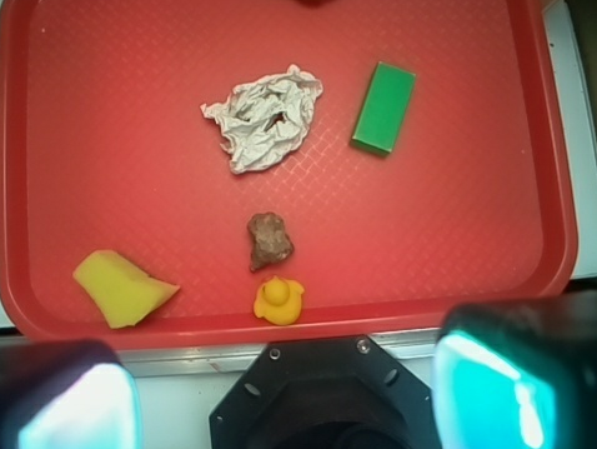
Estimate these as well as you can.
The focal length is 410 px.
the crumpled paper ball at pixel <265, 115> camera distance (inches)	12.8
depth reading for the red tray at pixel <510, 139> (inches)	13.4
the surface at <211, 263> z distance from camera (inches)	12.8
